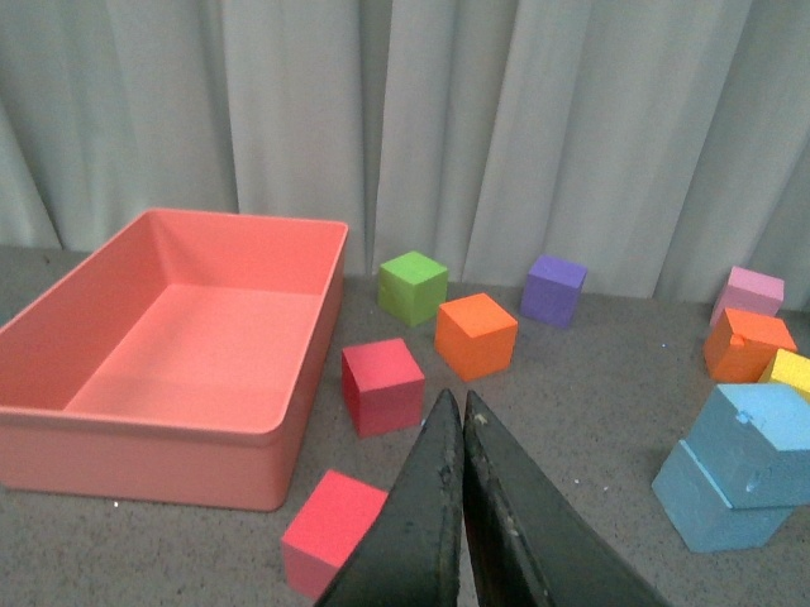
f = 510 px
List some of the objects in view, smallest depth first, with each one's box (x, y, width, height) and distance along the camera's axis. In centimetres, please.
- pink cube: [281, 470, 106, 129], 32.5 cm
- light blue cube: [686, 383, 124, 125], 32.9 cm
- light blue cube: [652, 440, 142, 113], 36.6 cm
- pink cube: [342, 338, 83, 100], 43.1 cm
- yellow cube: [759, 349, 51, 54], 47.9 cm
- orange cube: [434, 293, 84, 88], 49.7 cm
- orange cube: [704, 309, 93, 74], 52.4 cm
- pink plastic bin: [0, 210, 348, 301], 52.7 cm
- green cube: [377, 250, 71, 76], 57.8 cm
- pink cube: [710, 266, 75, 60], 59.9 cm
- purple cube: [520, 255, 67, 73], 60.2 cm

